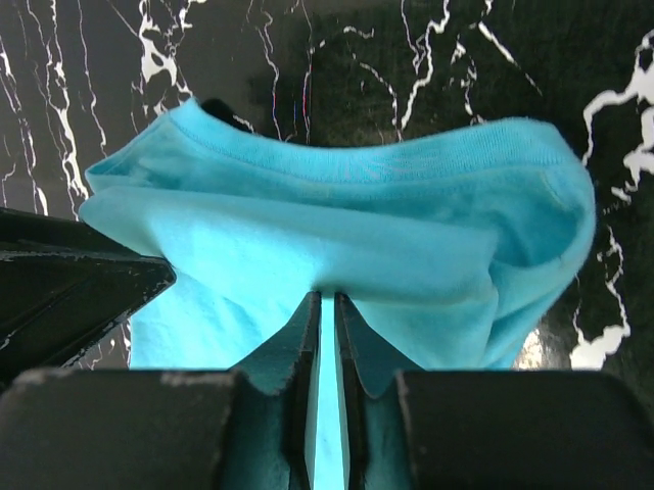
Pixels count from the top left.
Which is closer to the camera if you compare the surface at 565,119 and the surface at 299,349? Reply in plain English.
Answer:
the surface at 299,349
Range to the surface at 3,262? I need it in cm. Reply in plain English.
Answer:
Around 14.0 cm.
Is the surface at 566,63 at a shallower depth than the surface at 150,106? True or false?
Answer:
true
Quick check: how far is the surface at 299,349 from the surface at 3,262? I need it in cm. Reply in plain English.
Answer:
The distance is about 12.0 cm.
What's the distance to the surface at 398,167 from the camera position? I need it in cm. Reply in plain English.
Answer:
Estimated at 15.7 cm.
